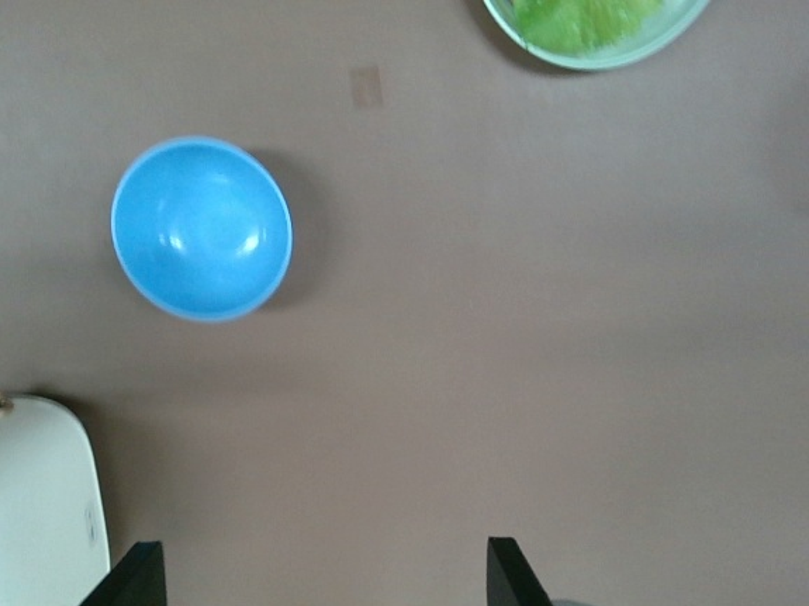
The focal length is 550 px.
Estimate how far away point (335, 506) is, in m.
0.55
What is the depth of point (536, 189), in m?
0.46
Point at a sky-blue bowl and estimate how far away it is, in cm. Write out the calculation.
Location: (200, 217)
Endpoints: (201, 137), (201, 319)
Size in the image = 319 - 137 = 182 px
Physical size ≈ 13.6 cm
Depth = focal length · physical size / size in the image = 550 · 13.6 / 182 = 41.1 cm
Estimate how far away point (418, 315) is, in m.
0.49
